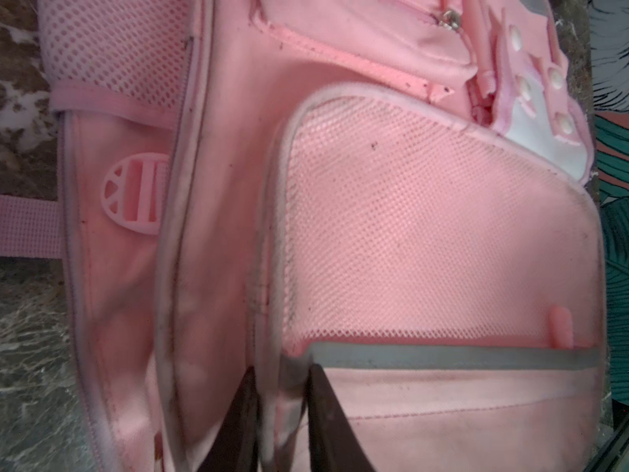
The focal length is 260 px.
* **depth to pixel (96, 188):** 9.9cm
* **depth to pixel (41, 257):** 11.1cm
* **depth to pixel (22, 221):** 10.8cm
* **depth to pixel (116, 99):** 10.6cm
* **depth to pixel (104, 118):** 10.3cm
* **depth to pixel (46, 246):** 11.3cm
